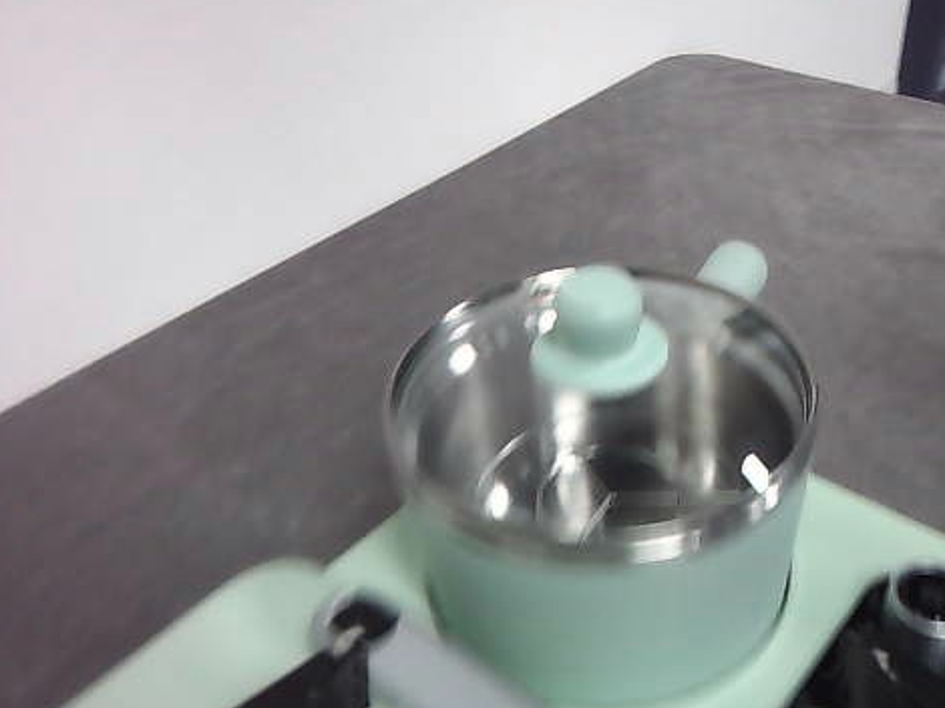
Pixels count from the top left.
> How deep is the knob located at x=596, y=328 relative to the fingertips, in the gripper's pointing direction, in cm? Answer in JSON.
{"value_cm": 19}
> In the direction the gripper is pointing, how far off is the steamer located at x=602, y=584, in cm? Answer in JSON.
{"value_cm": 15}
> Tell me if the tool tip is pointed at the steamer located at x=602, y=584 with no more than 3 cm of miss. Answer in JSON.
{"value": false}
